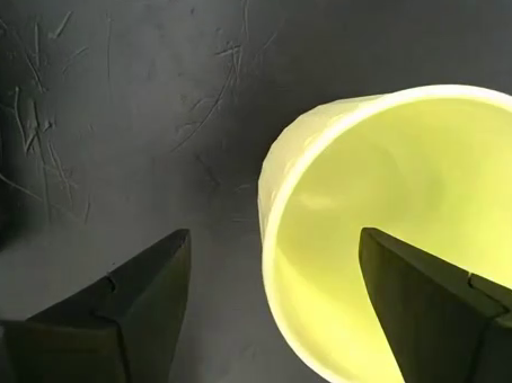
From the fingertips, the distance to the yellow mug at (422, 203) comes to 10 centimetres.
